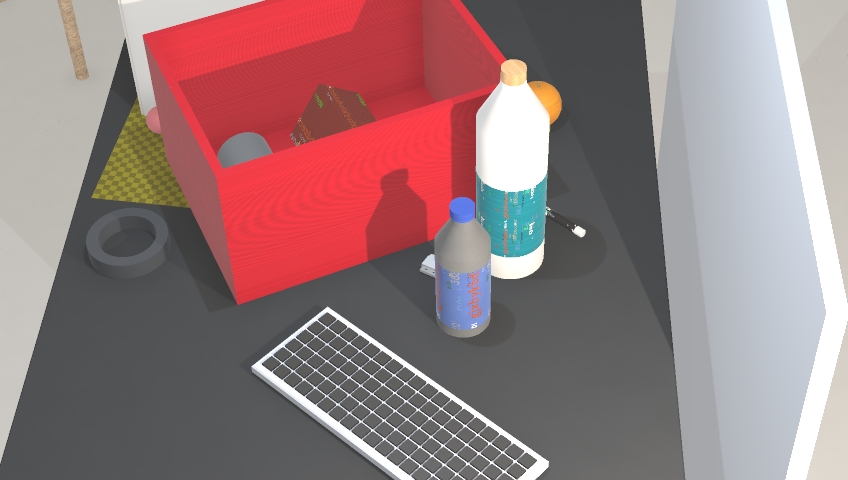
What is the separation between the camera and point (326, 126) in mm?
2023

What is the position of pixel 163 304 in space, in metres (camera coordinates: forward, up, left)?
(1.930, -0.082, 0.331)

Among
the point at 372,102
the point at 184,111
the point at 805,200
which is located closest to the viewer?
the point at 805,200

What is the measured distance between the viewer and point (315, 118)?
2.046m

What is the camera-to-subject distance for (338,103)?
6.665 feet

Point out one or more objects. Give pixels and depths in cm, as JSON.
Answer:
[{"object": "bottle", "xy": [462, 272], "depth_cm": 179.5}]

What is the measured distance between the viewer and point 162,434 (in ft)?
5.858

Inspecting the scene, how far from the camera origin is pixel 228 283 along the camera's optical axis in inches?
76.47

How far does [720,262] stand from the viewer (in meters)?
2.005

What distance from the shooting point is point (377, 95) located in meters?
2.188

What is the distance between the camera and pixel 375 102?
7.188ft

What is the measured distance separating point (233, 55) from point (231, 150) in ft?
0.441

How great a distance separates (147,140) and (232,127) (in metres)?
0.131

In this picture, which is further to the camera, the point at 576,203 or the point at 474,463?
the point at 576,203

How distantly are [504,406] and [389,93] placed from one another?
23.04 inches

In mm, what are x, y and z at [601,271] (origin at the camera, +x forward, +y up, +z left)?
(1951, -40, -228)

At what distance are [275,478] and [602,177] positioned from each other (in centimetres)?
64.2

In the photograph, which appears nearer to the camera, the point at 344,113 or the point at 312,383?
the point at 312,383
